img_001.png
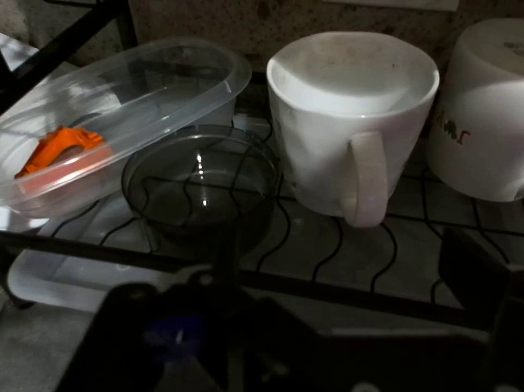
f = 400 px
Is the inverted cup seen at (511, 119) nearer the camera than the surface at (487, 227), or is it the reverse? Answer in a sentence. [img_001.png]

It looks like the inverted cup seen at (511, 119) is nearer.

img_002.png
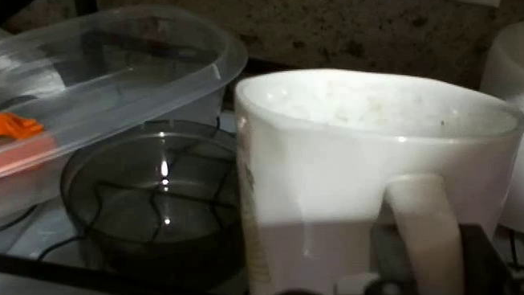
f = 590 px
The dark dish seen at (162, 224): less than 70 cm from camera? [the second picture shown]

Yes.

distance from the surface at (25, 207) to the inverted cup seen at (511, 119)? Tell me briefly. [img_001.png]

Just about 32.9 cm.

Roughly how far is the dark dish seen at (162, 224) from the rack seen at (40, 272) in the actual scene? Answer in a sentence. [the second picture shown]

I'd say 8.3 cm.

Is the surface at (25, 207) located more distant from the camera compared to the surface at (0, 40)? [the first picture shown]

No.

